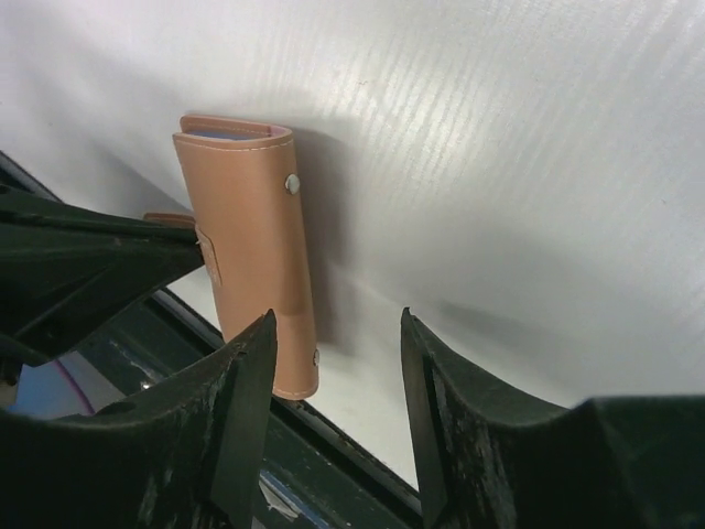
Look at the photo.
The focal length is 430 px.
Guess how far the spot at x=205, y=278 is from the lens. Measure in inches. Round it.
9
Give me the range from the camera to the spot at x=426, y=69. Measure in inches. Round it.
5
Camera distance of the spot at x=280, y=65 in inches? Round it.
6
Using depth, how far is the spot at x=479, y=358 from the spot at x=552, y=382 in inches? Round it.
1
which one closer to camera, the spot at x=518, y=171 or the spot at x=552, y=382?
spot at x=518, y=171
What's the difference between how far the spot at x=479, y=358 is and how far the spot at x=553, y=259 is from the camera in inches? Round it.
1
